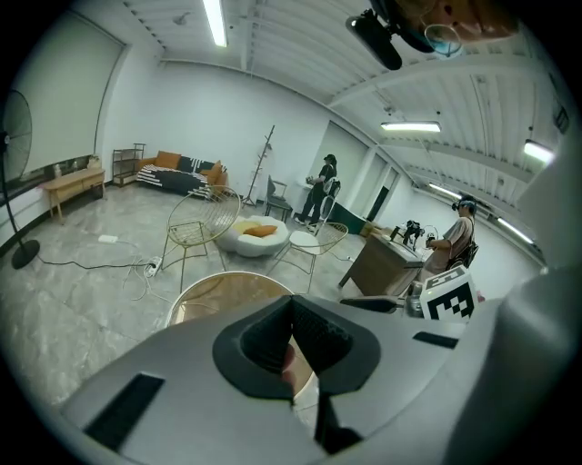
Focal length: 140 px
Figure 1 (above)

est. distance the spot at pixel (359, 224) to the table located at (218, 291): 3.9 meters
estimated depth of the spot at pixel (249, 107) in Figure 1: 2.2 meters
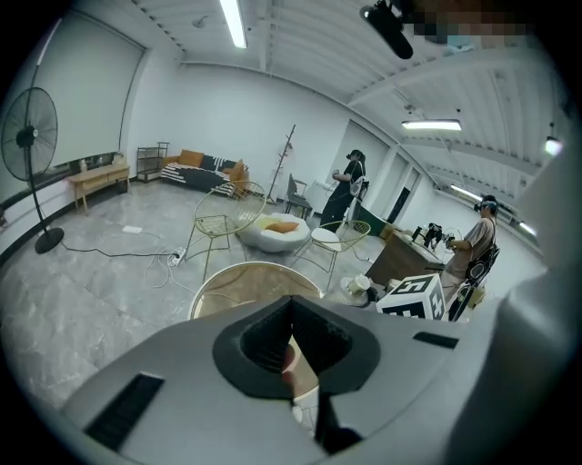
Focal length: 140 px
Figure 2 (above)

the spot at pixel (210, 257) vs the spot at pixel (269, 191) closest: the spot at pixel (210, 257)
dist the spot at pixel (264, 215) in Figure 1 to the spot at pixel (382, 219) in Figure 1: 4.3 meters
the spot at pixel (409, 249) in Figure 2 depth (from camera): 1.0 meters
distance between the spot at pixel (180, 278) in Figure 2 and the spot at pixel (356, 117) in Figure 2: 4.3 meters
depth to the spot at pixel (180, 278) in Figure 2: 0.9 meters
